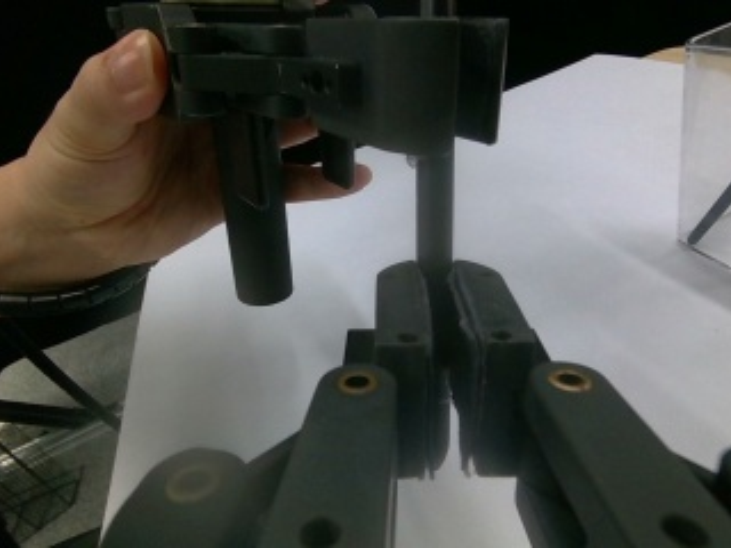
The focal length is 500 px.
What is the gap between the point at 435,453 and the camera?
84mm

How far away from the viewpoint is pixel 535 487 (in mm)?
72

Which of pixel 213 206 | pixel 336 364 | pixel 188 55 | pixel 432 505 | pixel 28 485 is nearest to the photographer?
pixel 188 55

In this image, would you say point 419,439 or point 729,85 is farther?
point 729,85

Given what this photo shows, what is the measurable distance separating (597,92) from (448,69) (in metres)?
0.419

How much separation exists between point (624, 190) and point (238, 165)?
0.243 meters

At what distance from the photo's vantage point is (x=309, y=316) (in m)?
0.294

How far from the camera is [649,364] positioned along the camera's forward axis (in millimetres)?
196

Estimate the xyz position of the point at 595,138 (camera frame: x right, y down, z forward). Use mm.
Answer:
(174, -103, 366)

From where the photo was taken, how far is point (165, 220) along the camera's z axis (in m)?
0.212

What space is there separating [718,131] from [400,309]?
0.186m

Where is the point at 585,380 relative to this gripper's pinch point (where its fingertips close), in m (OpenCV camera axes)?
(0.017, 0.009, -0.043)

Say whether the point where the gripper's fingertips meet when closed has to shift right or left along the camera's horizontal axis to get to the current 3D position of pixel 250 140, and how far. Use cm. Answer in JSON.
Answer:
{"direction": "left", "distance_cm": 5.0}

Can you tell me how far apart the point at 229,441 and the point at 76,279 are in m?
0.098

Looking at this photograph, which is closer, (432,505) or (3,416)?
(432,505)

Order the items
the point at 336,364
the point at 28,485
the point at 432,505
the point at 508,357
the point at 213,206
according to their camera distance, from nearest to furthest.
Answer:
the point at 508,357 < the point at 432,505 < the point at 213,206 < the point at 336,364 < the point at 28,485

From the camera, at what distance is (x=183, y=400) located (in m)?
0.268

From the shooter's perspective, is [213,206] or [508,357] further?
[213,206]

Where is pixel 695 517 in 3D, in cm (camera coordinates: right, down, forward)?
(3.2, 2.4, 4.6)

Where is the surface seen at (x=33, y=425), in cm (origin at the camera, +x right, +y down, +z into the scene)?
(-90.3, 41.4, 139.3)

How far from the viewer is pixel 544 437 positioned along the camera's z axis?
2.50 inches

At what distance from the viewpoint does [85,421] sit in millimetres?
1448

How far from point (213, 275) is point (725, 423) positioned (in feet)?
1.039

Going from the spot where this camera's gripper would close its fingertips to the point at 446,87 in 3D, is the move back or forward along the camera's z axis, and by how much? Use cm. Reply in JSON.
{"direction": "back", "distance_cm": 2.5}

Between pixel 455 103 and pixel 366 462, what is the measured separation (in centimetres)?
6.4

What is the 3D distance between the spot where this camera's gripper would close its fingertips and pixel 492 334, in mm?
36

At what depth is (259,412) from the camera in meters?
0.243
